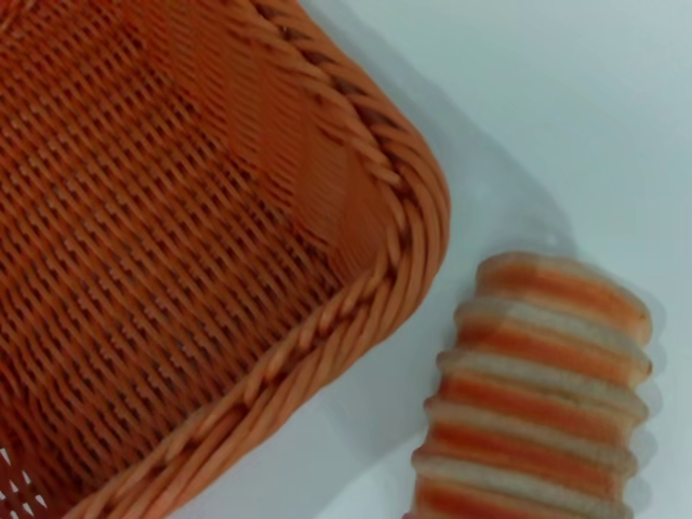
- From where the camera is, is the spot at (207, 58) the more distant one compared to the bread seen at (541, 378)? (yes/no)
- Yes
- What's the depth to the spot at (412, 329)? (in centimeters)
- About 23.7 cm
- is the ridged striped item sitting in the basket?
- No, it's on the surface outside the basket.
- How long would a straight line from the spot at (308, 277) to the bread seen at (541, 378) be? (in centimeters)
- About 9.2 cm
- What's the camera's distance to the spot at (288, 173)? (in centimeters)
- About 23.6 cm
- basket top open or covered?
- The basket is open at the top.
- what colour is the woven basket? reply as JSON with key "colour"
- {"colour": "orange"}
